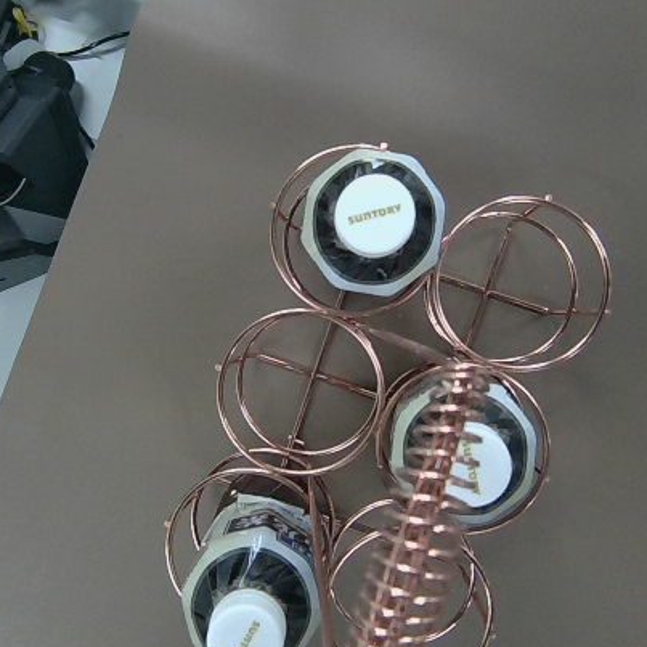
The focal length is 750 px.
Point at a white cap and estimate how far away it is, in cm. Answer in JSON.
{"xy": [246, 641], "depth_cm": 32.8}
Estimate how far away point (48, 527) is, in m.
0.522
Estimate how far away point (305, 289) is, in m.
0.496
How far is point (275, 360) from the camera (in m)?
0.501
